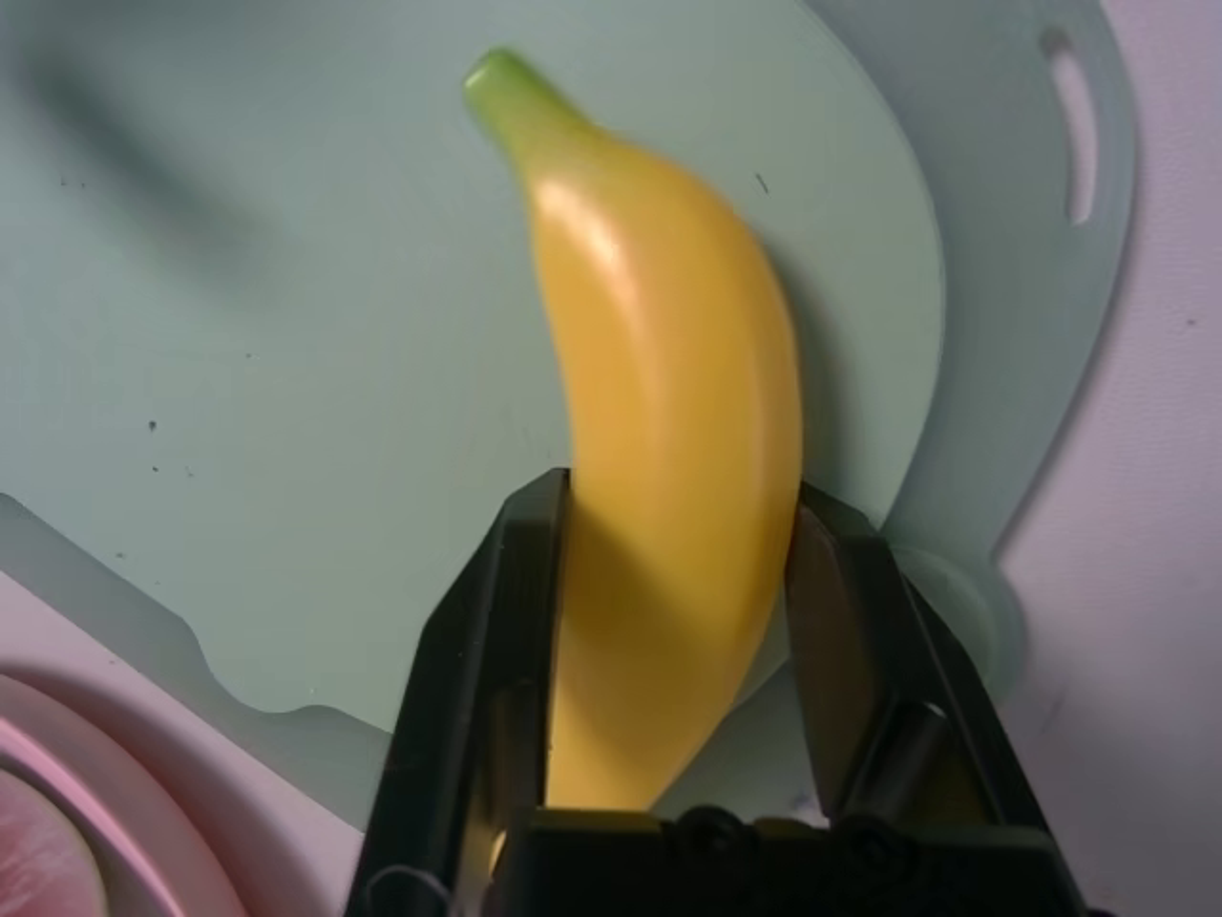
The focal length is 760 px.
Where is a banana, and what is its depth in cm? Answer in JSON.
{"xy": [673, 335], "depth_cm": 10.5}
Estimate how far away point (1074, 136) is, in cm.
11.4
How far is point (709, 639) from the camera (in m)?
0.115
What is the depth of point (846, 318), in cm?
13.1
